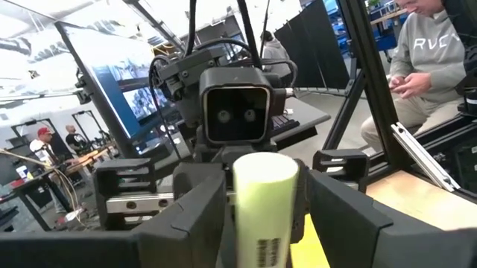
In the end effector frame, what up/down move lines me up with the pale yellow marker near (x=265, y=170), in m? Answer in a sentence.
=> Measured in the wrist cam image, the pale yellow marker's vertical distance from the end effector's aim line is 0.018 m up.
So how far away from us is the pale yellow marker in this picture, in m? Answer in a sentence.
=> Relative to the camera, the pale yellow marker sits at a depth of 0.077 m.
